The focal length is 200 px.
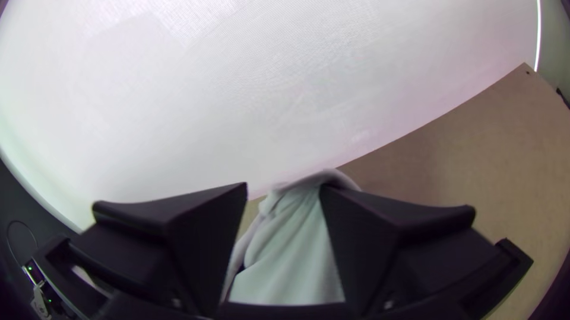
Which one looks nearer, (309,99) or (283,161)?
(309,99)

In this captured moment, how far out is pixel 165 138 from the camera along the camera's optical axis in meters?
0.22

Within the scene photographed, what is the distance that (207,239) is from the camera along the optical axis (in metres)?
0.06

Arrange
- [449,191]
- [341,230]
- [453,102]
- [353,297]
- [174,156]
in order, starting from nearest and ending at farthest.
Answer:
[353,297], [341,230], [449,191], [453,102], [174,156]

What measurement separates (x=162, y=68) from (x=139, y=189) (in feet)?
0.85

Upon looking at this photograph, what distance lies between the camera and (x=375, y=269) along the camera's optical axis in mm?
47

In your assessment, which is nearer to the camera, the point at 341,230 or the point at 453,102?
the point at 341,230

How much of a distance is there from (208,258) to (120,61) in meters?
0.21

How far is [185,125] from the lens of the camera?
0.701 feet

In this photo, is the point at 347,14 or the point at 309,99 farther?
the point at 309,99

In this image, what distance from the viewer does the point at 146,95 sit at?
183 millimetres

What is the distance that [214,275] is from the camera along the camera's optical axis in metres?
0.06

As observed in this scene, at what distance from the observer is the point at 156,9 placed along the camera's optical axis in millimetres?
127

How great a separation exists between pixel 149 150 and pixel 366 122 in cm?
28.0

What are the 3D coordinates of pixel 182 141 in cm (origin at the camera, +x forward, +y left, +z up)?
(22.8, 12.4, -0.7)

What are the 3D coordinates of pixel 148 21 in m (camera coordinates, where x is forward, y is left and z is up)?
(0.133, 0.122, 0.104)

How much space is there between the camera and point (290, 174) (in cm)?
26.5

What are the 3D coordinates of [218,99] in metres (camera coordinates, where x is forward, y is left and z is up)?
(0.196, 0.066, 0.036)

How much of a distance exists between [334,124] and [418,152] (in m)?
0.10

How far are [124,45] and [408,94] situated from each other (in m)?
0.30

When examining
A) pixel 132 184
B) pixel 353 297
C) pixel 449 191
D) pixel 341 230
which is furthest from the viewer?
pixel 132 184

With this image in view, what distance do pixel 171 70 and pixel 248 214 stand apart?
19.7 cm

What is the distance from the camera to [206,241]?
2.38 inches
